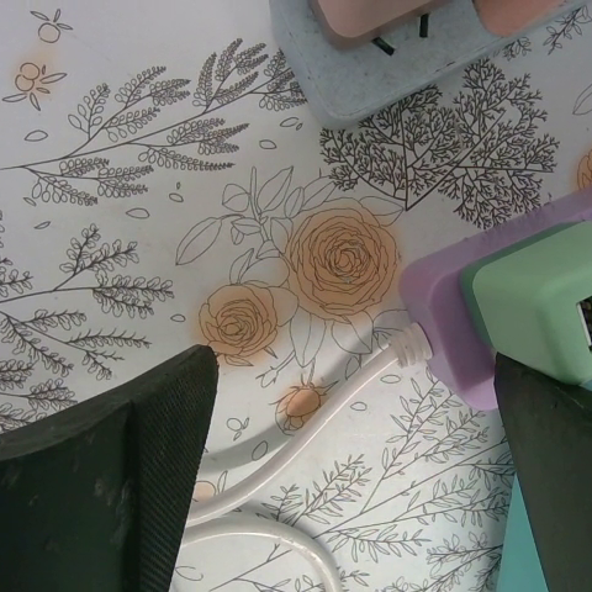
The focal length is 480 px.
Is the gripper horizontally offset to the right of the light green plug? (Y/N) N
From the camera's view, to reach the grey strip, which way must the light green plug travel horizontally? left
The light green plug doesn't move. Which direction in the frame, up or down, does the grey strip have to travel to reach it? down
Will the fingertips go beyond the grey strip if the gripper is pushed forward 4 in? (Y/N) Y
